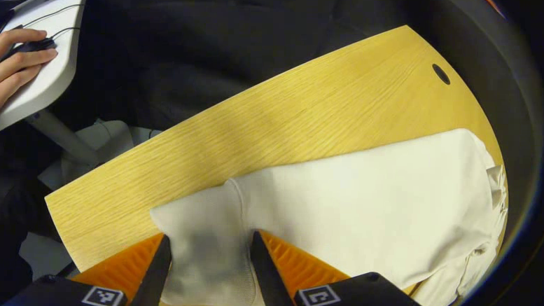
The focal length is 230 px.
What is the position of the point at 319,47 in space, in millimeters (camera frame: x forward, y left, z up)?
(670, -180, 390)

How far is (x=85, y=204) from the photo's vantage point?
119 mm

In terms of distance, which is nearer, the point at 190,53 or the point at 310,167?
the point at 310,167

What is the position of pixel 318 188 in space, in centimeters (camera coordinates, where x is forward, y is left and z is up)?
(17.1, -3.7, -3.1)

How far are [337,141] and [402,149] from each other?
80mm

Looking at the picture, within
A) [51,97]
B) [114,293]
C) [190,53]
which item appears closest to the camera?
[114,293]

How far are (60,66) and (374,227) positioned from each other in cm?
34.7

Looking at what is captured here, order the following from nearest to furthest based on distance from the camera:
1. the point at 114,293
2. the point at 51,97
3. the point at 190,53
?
the point at 114,293 < the point at 51,97 < the point at 190,53

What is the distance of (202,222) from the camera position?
139 millimetres

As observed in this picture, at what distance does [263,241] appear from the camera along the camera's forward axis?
129 mm

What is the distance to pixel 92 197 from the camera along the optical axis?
0.122 metres

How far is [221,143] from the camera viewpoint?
166mm

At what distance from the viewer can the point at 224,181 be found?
15.6 centimetres

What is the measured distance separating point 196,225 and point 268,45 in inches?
26.66

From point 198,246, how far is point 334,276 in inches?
3.59

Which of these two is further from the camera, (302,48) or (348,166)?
(302,48)

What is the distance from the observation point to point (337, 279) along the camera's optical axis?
0.088 metres

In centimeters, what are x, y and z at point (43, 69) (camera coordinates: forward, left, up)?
(12.4, 22.9, 10.2)

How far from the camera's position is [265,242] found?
0.128 meters

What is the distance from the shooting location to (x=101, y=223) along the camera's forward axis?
11.9cm

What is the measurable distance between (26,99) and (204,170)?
20.4 centimetres

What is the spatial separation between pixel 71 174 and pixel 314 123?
3.858 ft

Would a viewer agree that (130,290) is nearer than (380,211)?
Yes
